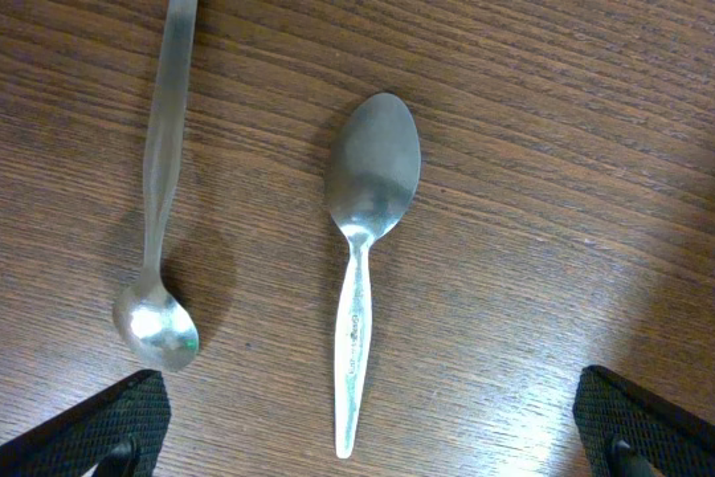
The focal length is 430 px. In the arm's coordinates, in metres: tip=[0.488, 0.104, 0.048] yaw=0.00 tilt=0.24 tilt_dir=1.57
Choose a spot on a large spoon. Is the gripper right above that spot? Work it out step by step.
Large spoon: at (363, 252)
Where the gripper would land: (372, 312)
Gap right in the image ≈ -0.003 m
Gap up in the image ≈ 0.021 m
Image right, in the arm's axes = (cos(yaw), sin(yaw)) = (cos(0.00), sin(0.00)) = (1.000, 0.000)
Image up, in the arm's axes = (-sin(yaw), cos(yaw)) = (0.000, 1.000)
Move = gap right × image right + gap up × image up = -0.003 × (1.000, 0.000) + 0.021 × (0.000, 1.000) = (-0.003, 0.021) m
Target = tip + move = (0.488, 0.104) + (-0.003, 0.021) = (0.485, 0.125) m
Distance to move = √((-0.003)² + 0.021²) = 0.021 m
Lined up (within 0.02 m)? 0.021 ≥ 0.02, so no
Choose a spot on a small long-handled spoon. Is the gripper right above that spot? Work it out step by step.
Small long-handled spoon: at (159, 199)
Where the gripper would land: (372, 312)
Gap right in the image ≈ -0.064 m
Gap up in the image ≈ 0.038 m
Image right, in the arm's axes = (cos(yaw), sin(yaw)) = (cos(0.00), sin(0.00)) = (1.000, 0.000)
Image up, in the arm's axes = (-sin(yaw), cos(yaw)) = (0.000, 1.000)
Move = gap right × image right + gap up × image up = -0.064 × (1.000, 0.000) + 0.038 × (0.000, 1.000) = (-0.064, 0.038) m
Target = tip + move = (0.488, 0.104) + (-0.064, 0.038) = (0.424, 0.142) m
Distance to move = √((-0.064)² + 0.038²) = 0.074 m
Lined up (within 0.02 m)? 0.074 ≥ 0.02, so no
